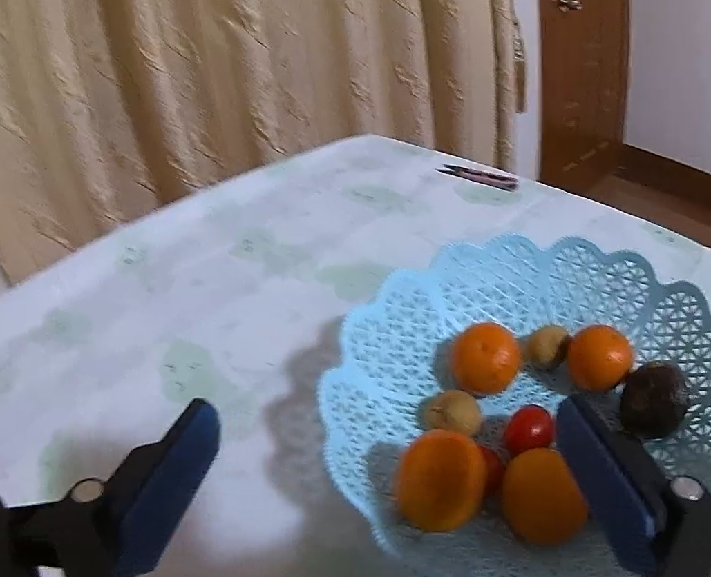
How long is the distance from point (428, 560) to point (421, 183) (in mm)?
401

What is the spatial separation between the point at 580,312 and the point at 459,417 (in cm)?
10.9

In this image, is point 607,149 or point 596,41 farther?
point 607,149

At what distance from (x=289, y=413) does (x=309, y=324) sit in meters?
0.08

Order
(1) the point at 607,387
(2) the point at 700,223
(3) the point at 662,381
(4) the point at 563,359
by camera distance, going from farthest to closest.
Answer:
(2) the point at 700,223 > (4) the point at 563,359 > (1) the point at 607,387 > (3) the point at 662,381

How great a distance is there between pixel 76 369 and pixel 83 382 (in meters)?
0.02

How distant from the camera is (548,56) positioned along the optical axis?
1.27 meters

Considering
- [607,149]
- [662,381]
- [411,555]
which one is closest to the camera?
[411,555]

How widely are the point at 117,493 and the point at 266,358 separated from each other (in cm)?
21.3

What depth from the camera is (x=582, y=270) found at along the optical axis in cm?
23.6

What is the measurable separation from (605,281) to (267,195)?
15.03 inches

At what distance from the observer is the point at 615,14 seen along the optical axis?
1.46 meters

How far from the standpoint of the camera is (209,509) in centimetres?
19.4

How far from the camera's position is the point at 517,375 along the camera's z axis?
0.755ft

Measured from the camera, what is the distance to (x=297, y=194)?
478 mm

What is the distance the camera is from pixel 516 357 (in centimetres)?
21.0

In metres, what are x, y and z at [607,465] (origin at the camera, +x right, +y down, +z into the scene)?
(0.054, 0.039, 0.074)

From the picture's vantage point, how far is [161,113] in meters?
0.55

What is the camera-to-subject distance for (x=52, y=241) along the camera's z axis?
57.7 cm

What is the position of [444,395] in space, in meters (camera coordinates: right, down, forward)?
(0.044, 0.054, 0.204)

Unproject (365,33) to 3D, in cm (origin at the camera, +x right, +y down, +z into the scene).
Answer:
(1.1, -49.2, 71.5)

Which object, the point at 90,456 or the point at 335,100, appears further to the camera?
the point at 335,100
